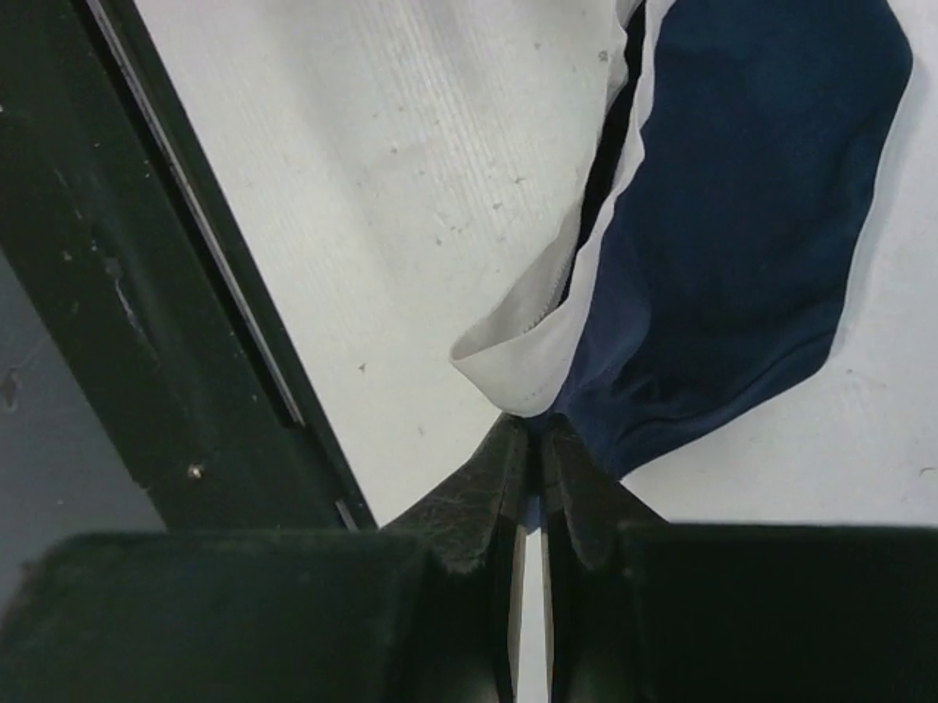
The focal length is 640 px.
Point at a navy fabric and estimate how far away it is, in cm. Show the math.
Location: (780, 72)
Opposite edges: (618, 198), (848, 268)
Size in pixels = √((848 - 618)² + (268 - 198)²) = 240 px
Actual size ≈ 11.0 cm
Distance from the camera = focal length · actual size / size in pixels = 640 · 11.0 / 240 = 29.3 cm
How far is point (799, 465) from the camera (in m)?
0.33
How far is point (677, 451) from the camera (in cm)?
34.4
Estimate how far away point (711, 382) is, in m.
0.31
